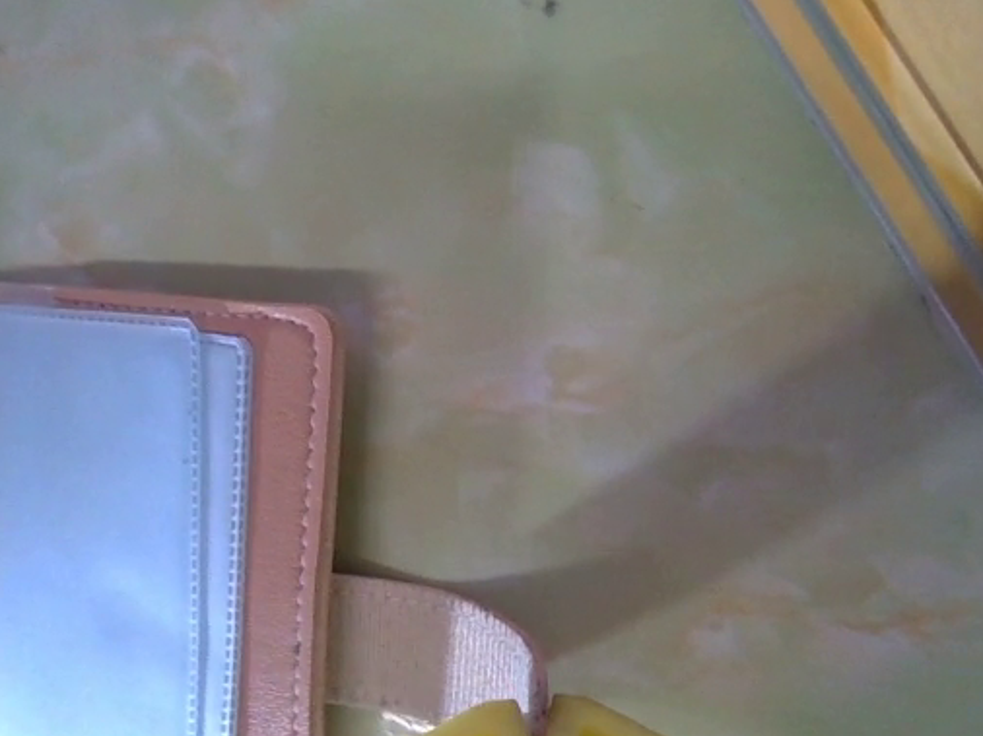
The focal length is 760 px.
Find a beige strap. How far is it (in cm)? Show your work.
Position in the image: (414, 651)
Opposite edges: (425, 720), (447, 592)
Size in the image = √((447 − 425)² + (720 − 592)²) = 130 px
Physical size ≈ 2.1 cm
Depth = focal length × physical size / size in the image = 760 × 2.1 / 130 = 12.3 cm
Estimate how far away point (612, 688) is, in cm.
11.0
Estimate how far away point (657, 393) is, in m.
0.10
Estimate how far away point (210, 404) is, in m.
0.12
